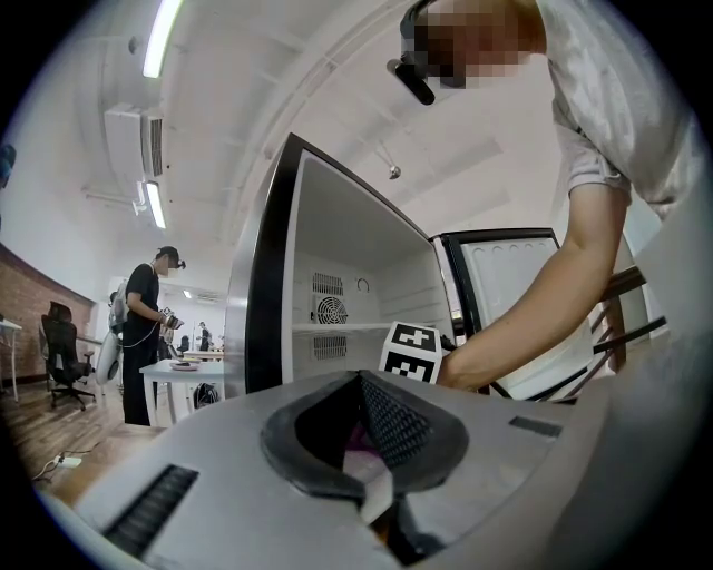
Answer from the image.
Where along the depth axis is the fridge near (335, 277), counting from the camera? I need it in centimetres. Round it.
around 43 cm
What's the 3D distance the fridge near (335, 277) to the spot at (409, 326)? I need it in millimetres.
around 261 mm
